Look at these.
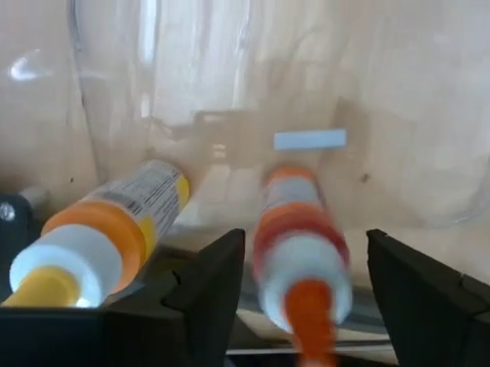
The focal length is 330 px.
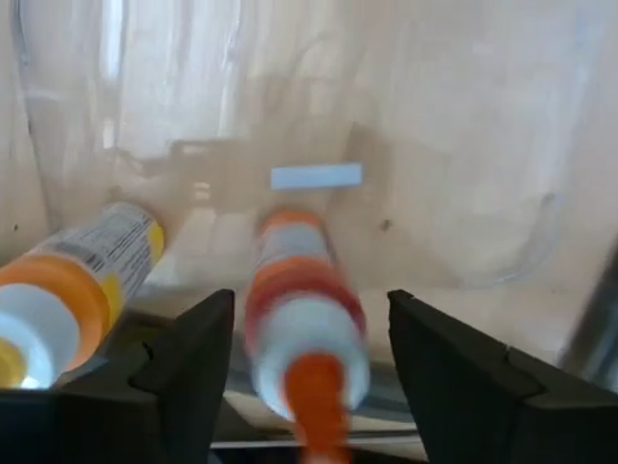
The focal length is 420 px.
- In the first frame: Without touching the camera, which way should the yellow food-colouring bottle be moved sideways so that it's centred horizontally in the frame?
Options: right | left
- right
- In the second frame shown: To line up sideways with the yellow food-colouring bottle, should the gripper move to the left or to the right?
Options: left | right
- left
